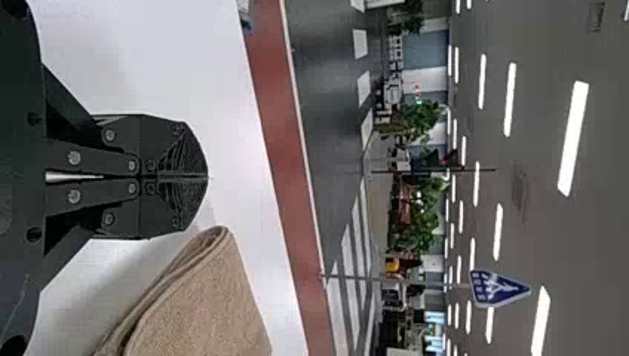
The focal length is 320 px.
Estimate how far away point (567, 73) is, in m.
3.58
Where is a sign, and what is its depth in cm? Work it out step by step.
Location: (496, 291)
Endpoints: (472, 289), (530, 289)
Apparent span = 530 - 472 = 58 px
True span ≈ 51.1 cm
Depth = focal length · true span / apparent span = 320 · 51.1 / 58 = 281.9 cm
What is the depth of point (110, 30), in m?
0.24
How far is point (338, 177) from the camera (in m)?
4.75
